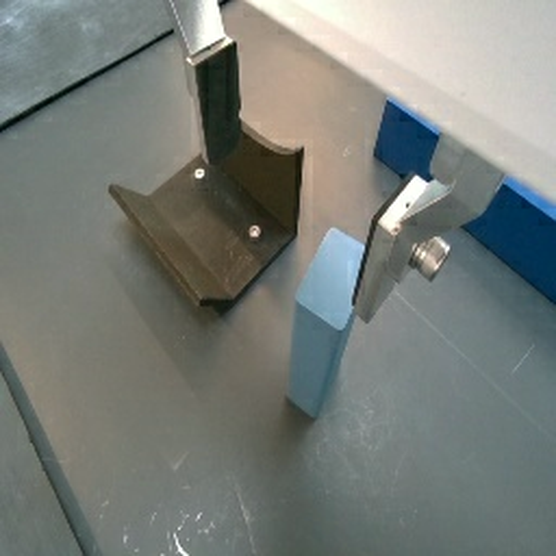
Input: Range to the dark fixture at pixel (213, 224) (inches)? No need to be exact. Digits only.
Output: 12
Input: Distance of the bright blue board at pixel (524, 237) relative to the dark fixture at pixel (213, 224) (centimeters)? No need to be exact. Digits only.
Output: 26
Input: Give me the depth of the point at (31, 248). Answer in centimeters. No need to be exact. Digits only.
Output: 30
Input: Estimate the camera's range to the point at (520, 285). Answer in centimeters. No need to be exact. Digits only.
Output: 28
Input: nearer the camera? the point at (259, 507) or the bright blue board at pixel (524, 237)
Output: point at (259, 507)
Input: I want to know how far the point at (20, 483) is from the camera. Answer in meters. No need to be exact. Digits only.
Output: 0.20
